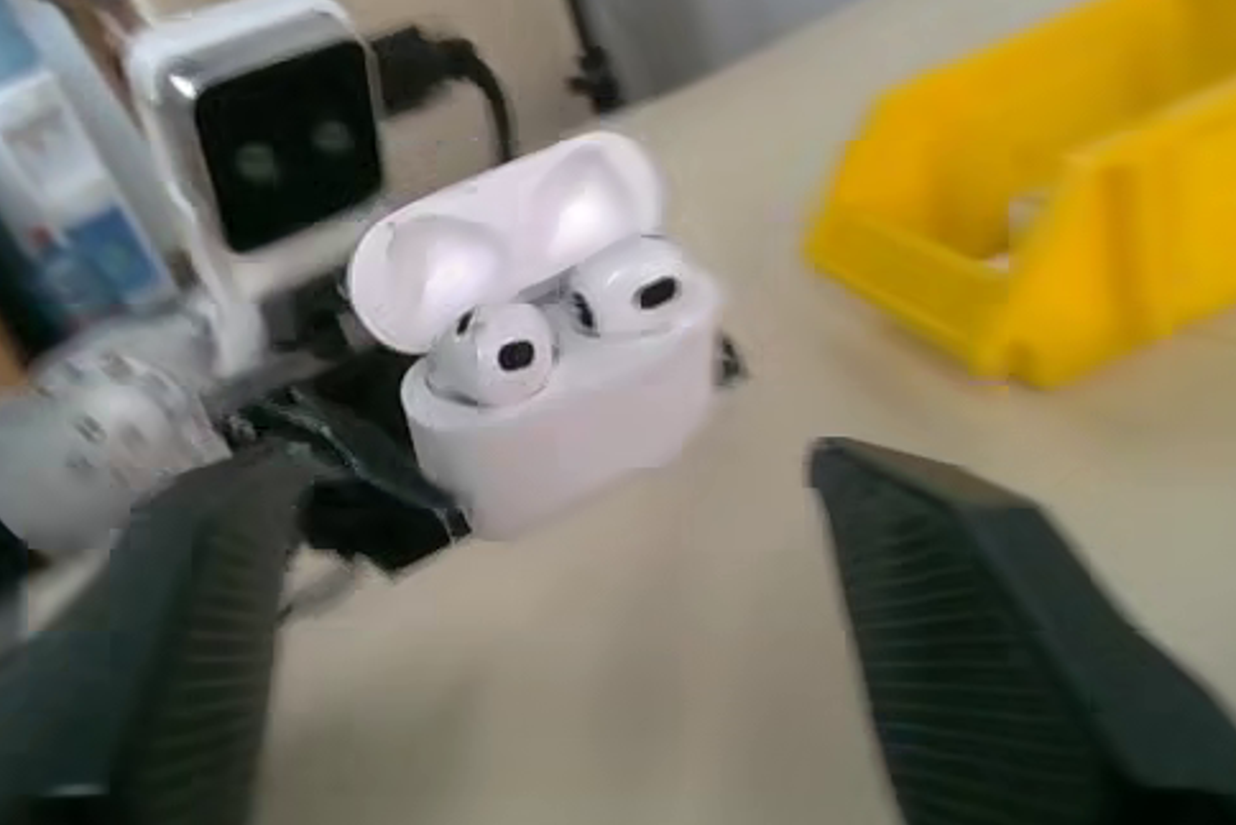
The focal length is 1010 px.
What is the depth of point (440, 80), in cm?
24.6
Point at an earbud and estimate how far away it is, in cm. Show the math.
Position in the image: (494, 361)
Opposite edges: (430, 356), (555, 356)
Span in pixels = 555 - 430 = 125 px
True span ≈ 1.9 cm
Distance from the camera = focal length · true span / span in pixels = 1010 · 1.9 / 125 = 15.4 cm
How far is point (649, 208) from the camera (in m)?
0.16
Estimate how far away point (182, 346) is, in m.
0.29
